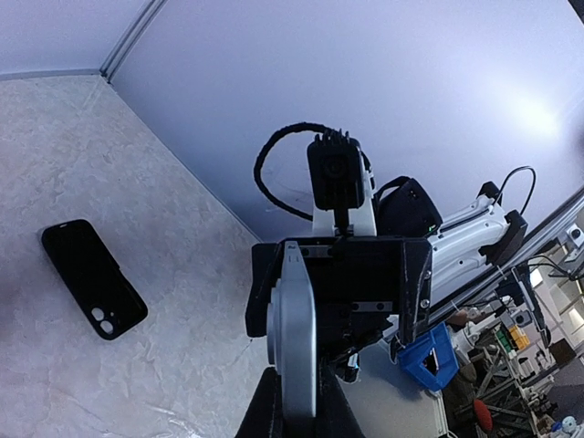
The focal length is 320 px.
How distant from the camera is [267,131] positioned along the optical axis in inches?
26.23

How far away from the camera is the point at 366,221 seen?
240 millimetres

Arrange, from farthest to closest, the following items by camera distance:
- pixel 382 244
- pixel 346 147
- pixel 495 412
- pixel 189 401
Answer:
pixel 495 412, pixel 189 401, pixel 382 244, pixel 346 147

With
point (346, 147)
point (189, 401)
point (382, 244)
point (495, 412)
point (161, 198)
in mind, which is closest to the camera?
point (346, 147)

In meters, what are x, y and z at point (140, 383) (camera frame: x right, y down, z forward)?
(-0.162, 0.175, 0.288)

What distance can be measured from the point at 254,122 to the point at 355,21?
0.987 ft

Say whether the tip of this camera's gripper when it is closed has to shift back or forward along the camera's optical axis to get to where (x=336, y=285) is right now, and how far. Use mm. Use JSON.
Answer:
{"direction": "forward", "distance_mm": 142}

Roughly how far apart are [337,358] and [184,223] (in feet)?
1.180

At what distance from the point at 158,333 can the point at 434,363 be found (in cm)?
72.9

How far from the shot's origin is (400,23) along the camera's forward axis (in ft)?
1.742

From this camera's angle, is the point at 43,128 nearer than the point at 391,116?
Yes

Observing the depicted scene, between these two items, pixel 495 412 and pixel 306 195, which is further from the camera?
pixel 495 412

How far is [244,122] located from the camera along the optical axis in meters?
0.667

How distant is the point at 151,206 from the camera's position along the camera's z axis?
485 mm

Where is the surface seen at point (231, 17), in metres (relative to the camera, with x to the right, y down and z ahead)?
(-0.131, -0.429, 0.586)

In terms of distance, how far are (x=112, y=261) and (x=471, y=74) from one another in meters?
0.702

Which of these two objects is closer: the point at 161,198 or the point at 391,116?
the point at 161,198

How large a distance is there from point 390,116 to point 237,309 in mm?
464

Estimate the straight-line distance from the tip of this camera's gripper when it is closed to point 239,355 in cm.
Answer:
36.7

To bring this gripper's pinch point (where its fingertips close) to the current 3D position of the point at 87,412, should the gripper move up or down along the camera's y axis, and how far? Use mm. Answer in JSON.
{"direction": "down", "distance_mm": 131}

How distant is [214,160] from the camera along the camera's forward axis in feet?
2.331

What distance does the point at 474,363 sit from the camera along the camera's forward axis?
3052 millimetres

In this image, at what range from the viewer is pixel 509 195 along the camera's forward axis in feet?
2.006

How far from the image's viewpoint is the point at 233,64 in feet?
2.048

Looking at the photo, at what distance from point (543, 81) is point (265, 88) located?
24.09 inches

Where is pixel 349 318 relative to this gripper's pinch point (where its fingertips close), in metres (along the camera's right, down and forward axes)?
(0.041, 0.023, 0.136)

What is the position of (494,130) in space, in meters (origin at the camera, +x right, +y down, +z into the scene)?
(0.423, -0.186, 0.571)
